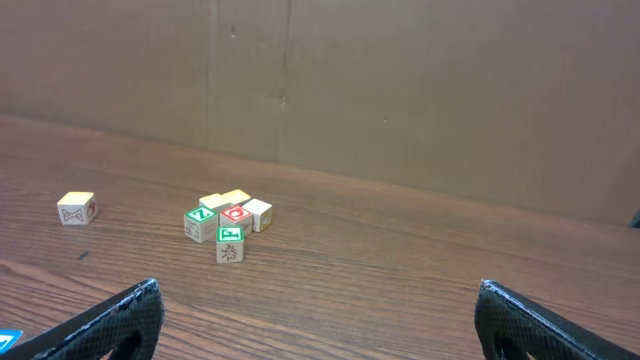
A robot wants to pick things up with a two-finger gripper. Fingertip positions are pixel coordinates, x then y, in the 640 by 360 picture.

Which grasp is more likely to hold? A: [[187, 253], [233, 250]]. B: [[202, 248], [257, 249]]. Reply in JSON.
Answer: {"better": "B", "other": "finger_hits_object"}

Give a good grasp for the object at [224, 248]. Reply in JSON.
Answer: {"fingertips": [[207, 251], [251, 249]]}

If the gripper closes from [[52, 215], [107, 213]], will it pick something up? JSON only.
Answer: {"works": true}

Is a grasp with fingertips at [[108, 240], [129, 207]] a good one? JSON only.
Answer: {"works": false, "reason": "misses"}

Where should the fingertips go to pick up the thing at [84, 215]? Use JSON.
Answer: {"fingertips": [[57, 214], [103, 214]]}

